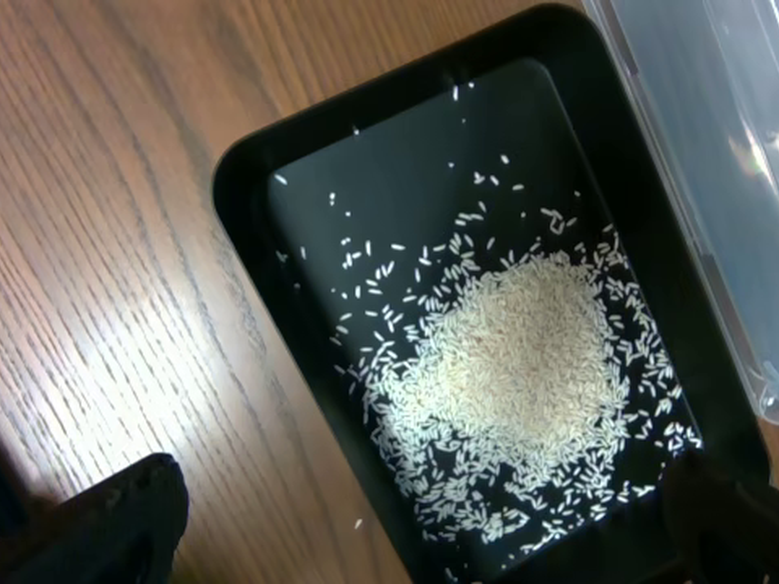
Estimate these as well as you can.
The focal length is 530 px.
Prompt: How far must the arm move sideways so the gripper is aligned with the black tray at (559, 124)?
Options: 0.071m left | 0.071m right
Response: 0.071m right

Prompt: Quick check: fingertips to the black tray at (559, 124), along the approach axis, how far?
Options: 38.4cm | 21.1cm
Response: 21.1cm

